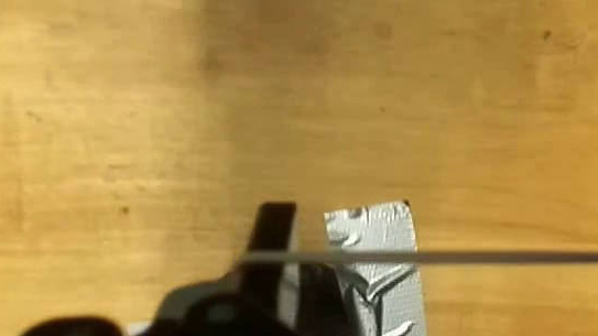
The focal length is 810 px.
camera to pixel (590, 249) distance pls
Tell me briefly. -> Measured from the camera, pixel (590, 249) is 46.0 cm away.
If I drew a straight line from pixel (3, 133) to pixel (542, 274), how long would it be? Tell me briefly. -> Between pixel (3, 133) and pixel (542, 274), the distance is 30.5 cm.
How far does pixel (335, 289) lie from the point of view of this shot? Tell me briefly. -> From the lens, pixel (335, 289) is about 45.5 cm away.
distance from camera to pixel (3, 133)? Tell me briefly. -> From the viewpoint of this photo, pixel (3, 133) is 43.2 cm away.
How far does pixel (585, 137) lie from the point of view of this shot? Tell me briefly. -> The depth of pixel (585, 137) is 44.6 cm.
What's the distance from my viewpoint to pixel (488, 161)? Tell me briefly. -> Measured from the camera, pixel (488, 161) is 44.7 cm away.
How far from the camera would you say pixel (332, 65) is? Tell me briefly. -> Pixel (332, 65) has a depth from the camera of 43.1 cm.
